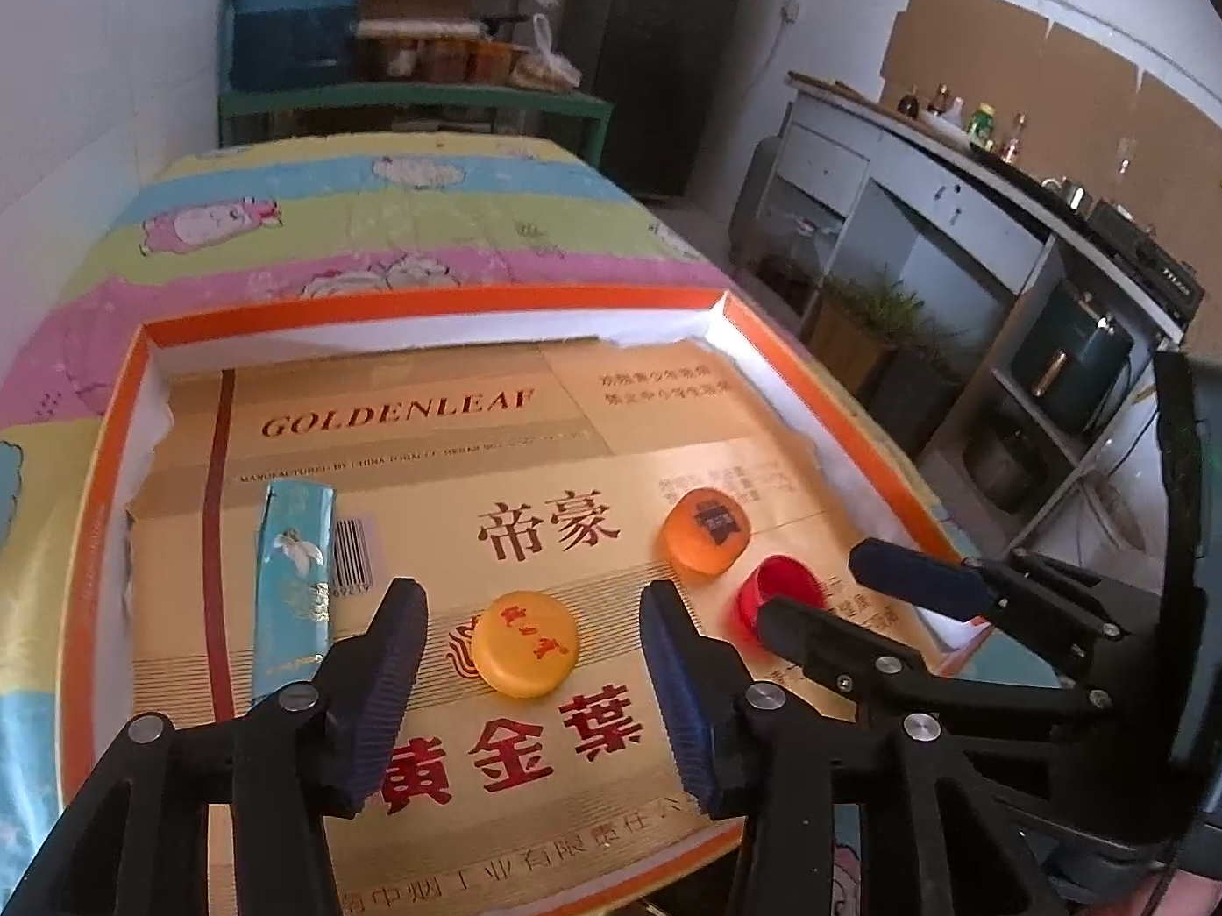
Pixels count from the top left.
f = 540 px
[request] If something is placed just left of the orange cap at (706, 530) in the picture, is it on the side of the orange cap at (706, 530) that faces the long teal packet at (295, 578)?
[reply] Yes
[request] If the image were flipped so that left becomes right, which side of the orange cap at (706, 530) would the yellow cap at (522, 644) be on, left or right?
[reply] Right
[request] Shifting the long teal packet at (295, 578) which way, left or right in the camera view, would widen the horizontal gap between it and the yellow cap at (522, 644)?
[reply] Left
